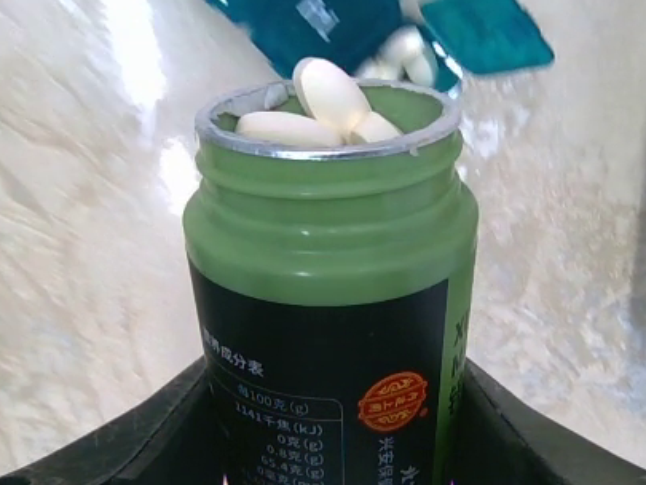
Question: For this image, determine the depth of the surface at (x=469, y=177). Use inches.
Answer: 9.2 in

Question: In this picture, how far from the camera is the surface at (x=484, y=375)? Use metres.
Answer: 0.123 m

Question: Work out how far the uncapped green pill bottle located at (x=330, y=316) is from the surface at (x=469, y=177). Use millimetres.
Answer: 155 mm

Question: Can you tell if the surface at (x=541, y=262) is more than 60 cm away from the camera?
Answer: no

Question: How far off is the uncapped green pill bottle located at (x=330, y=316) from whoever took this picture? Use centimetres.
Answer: 9.1 cm

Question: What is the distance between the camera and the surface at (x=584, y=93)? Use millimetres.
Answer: 220 mm

